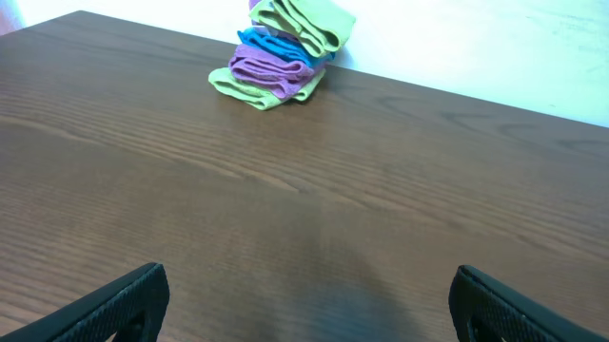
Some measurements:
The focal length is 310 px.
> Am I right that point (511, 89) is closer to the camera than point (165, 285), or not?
no
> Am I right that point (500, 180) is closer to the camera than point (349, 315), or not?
no
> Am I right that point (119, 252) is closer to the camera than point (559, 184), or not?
yes
